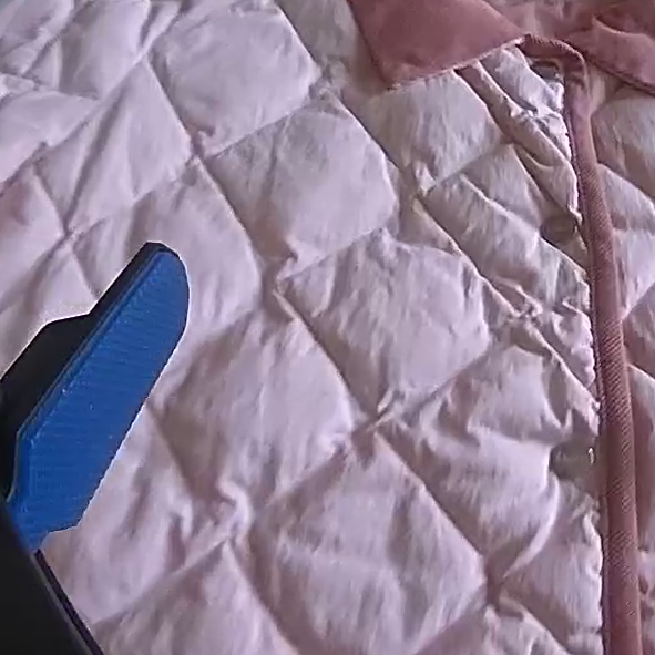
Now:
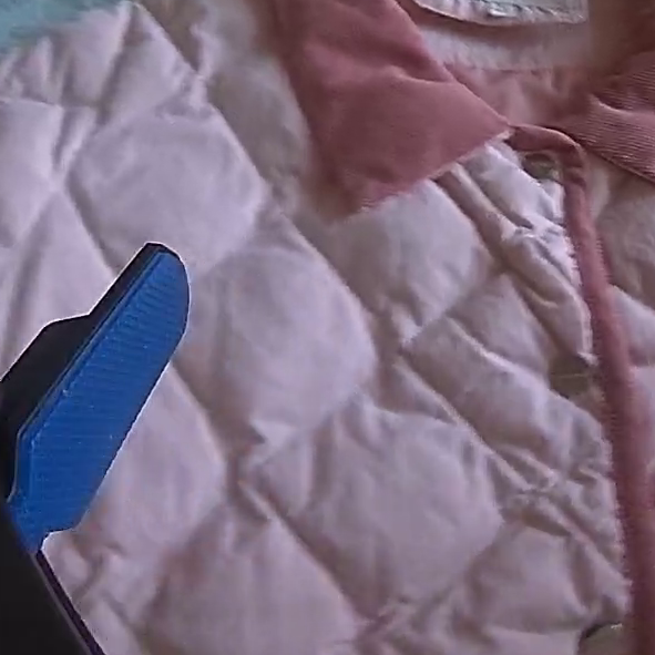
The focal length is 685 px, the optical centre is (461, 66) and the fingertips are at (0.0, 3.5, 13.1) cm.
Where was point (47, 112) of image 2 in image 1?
[136, 4]
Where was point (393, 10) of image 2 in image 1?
out of view
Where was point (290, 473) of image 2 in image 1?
[315, 285]
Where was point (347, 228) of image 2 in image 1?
[382, 100]
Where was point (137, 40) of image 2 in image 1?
out of view
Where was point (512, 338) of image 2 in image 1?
[512, 193]
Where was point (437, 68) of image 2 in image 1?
out of view
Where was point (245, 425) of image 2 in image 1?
[281, 243]
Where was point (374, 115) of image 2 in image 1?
[411, 17]
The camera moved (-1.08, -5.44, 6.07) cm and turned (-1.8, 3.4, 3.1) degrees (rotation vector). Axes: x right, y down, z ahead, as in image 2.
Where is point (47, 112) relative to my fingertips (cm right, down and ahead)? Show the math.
In image 1: (136, 4)
Lens distortion: too large to triangulate
Depth by eye ≈ 26.3 cm
Right of the camera ≈ -18.4 cm
Down from the camera ≈ 2.0 cm
From the fingertips = (right, down, depth) − fingertips = (-18.4, 2.0, 26.3) − (0.0, 3.5, 13.1) = (-18.4, -1.5, 13.2) cm
Between the fingers? no
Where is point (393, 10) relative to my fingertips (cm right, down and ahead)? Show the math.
In image 1: out of view, so can't triangulate
Depth by eye ≈ 30.9 cm
Right of the camera = (x − centre x) × depth / focal length = (393 − 461) × 30.9 / 685 = -3.1 cm
Down from the camera = (y − centre y) × depth / focal length = (10 − 66) × 30.9 / 685 = -2.5 cm
From the fingertips = (right, down, depth) − fingertips = (-3.1, -2.5, 30.9) − (0.0, 3.5, 13.1) = (-3.1, -6.0, 17.8) cm
Between the fingers? no
